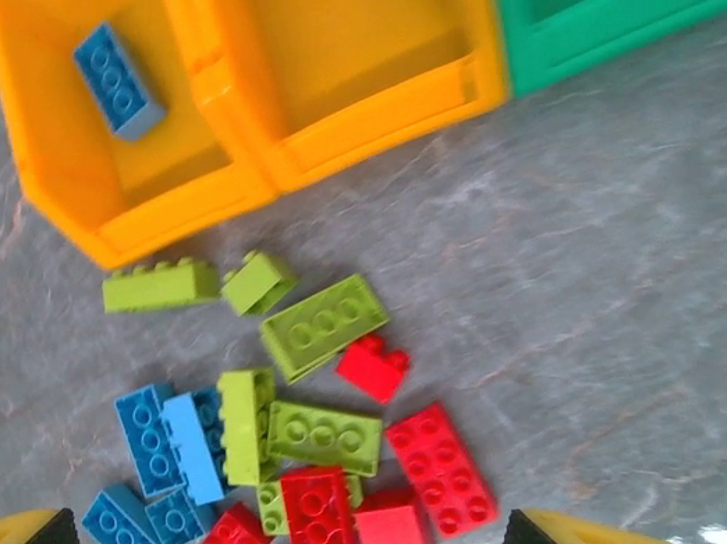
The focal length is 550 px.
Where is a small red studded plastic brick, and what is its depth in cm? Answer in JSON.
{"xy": [446, 480], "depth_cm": 27.8}
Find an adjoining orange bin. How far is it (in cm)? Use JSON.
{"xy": [319, 84], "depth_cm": 30.8}
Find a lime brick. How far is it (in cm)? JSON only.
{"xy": [304, 334], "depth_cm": 28.5}
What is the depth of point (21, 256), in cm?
39.4
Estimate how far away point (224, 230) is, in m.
0.34
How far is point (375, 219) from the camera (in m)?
0.30
